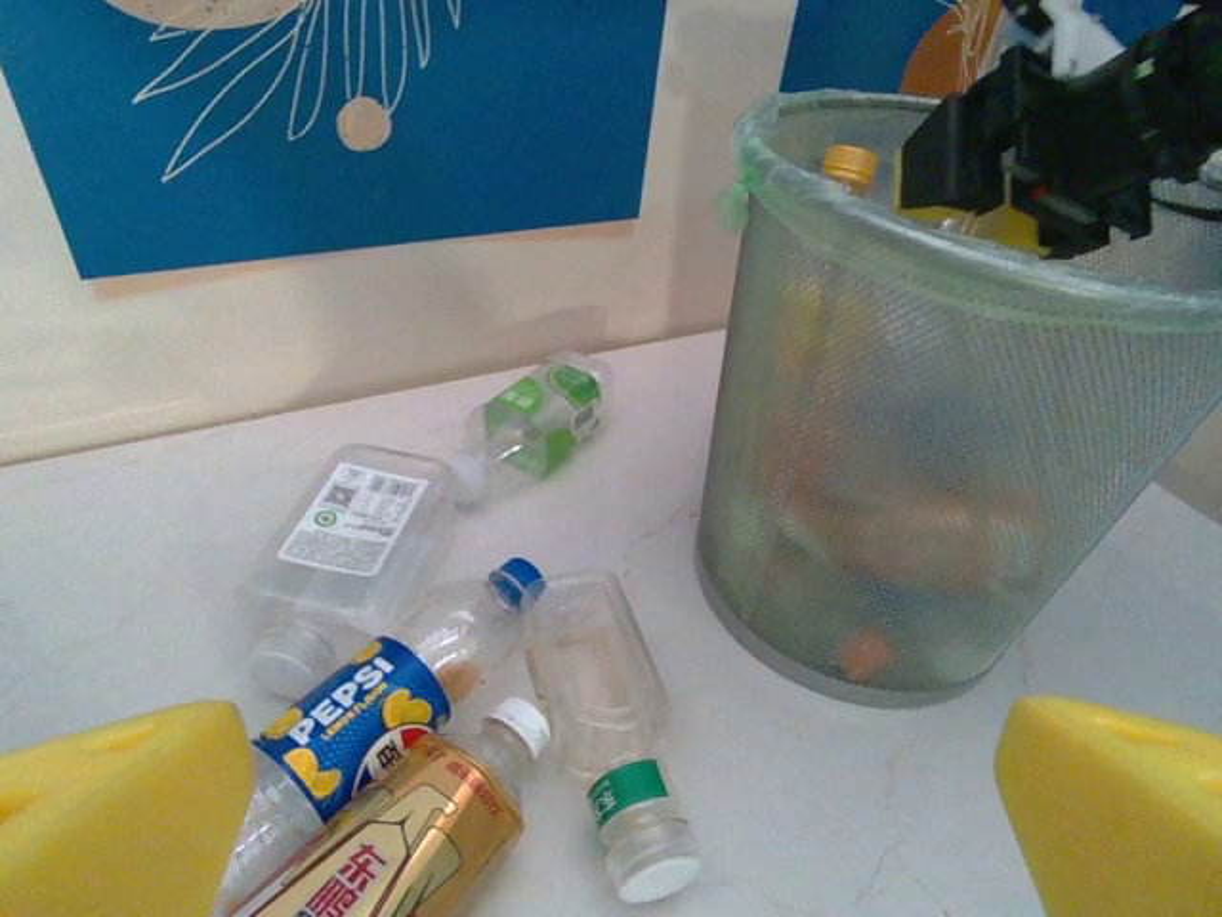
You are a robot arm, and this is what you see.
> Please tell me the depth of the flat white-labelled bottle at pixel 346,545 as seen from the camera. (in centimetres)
approx. 43.2 centimetres
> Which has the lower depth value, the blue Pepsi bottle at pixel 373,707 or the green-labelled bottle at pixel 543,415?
the blue Pepsi bottle
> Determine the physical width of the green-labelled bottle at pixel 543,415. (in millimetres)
approx. 70 millimetres
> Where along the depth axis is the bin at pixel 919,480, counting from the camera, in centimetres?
approx. 33.1 centimetres
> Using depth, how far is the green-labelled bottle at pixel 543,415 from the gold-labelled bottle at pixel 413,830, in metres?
approx. 0.307 metres
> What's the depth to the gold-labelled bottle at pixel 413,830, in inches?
approx. 11.8 inches
